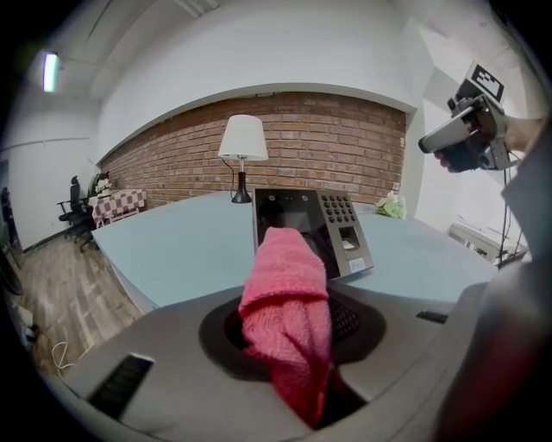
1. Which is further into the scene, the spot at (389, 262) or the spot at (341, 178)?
From the camera's viewpoint, the farther of the spot at (389, 262) and the spot at (341, 178) is the spot at (341, 178).
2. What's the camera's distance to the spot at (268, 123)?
Seen from the camera, the spot at (268, 123) lies at a depth of 73.1 cm.
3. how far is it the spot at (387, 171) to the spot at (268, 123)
The estimated distance from the spot at (268, 123) to the spot at (387, 171) is 83.8 cm.
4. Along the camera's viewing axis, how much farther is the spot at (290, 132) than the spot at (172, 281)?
Relative to the spot at (172, 281), the spot at (290, 132) is further back by 59.7 cm.
